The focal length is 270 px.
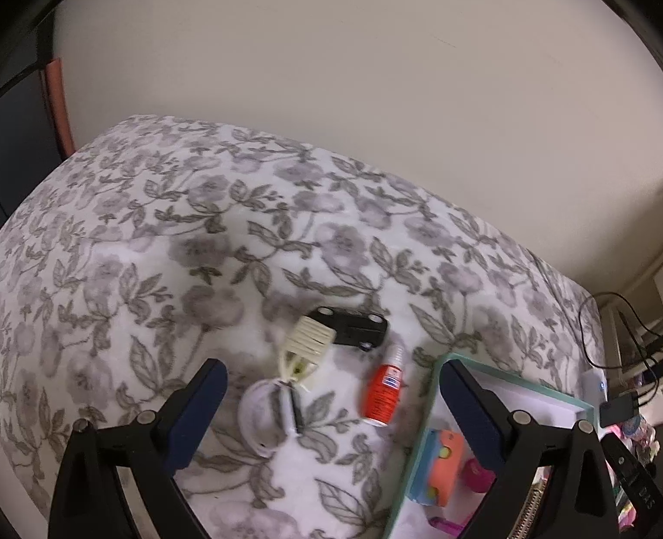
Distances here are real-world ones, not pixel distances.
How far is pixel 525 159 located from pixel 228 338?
1.592 ft

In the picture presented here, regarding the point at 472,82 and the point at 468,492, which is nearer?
the point at 468,492

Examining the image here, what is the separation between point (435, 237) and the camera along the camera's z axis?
35.0cm

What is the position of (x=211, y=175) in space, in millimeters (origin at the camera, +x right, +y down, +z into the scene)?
(-181, -145, 356)

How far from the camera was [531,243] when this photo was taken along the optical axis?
0.40 m

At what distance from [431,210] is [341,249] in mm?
179

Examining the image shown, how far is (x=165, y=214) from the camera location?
298 mm

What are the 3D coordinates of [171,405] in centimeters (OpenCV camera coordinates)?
(-5.4, 4.5, 6.8)

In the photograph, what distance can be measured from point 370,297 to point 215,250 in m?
0.18

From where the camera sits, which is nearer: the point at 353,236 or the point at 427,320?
the point at 427,320

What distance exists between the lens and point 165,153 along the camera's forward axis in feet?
1.26

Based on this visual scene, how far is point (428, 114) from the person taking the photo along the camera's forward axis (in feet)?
1.14

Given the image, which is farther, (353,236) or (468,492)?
(353,236)

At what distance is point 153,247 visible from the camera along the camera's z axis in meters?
0.26

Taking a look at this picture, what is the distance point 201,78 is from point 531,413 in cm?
81.4

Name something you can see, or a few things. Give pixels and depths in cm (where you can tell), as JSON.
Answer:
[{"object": "orange glue bottle", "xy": [382, 391], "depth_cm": 20.1}, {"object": "cream clip", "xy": [310, 337], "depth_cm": 19.4}, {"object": "white coiled cable", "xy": [268, 416]}, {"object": "black toy car", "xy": [352, 326], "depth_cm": 22.1}]

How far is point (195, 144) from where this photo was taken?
0.41m

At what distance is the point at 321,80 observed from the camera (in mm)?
367
